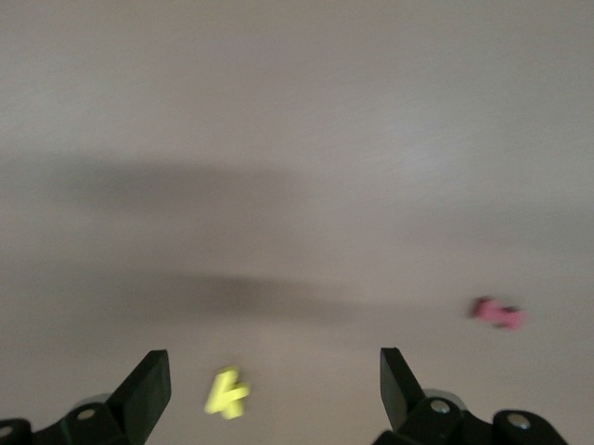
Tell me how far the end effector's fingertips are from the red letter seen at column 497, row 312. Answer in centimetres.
around 18.5 centimetres
